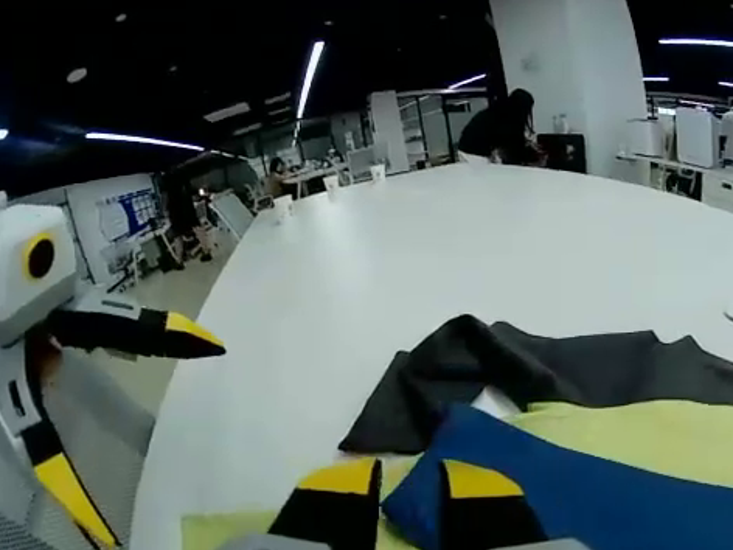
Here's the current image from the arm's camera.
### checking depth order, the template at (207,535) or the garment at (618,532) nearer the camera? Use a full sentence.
Comparing the template at (207,535) with the garment at (618,532), the nearer to the camera is the garment.

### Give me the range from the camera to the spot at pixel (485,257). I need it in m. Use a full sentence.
The z-distance from the camera to the spot at pixel (485,257) is 0.431 m.

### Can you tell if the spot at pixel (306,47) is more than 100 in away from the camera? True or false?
True

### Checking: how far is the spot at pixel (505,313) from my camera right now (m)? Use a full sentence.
The estimated depth of the spot at pixel (505,313) from the camera is 0.294 m.

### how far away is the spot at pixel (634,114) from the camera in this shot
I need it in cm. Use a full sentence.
The camera is separated from the spot at pixel (634,114) by 189.6 cm.

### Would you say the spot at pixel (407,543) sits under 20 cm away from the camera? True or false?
True

